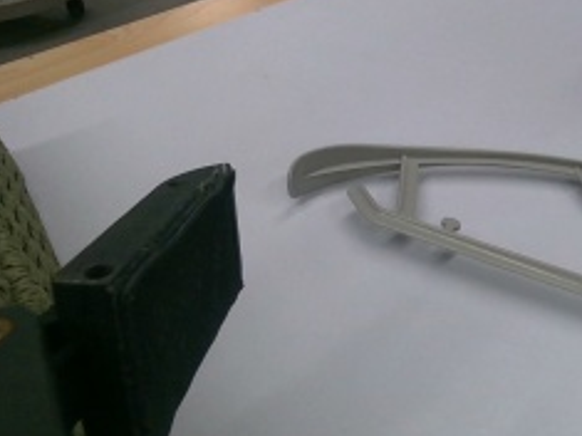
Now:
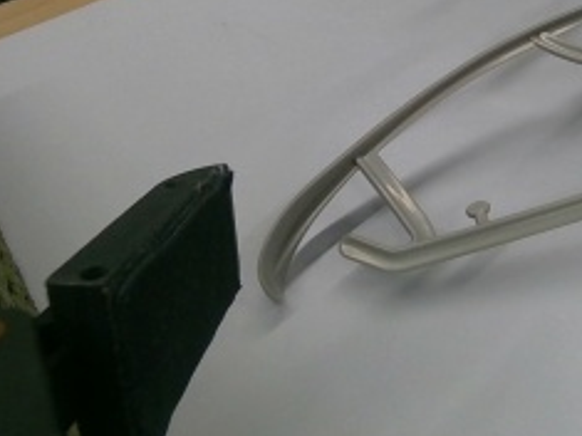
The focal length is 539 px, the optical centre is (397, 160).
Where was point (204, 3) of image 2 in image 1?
[246, 56]
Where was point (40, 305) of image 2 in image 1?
hidden
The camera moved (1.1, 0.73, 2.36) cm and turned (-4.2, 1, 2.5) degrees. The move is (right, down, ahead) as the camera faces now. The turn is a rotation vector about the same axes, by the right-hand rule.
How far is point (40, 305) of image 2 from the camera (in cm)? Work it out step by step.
Same point in image 1: hidden, so can't triangulate
Depth ≈ 22.8 cm
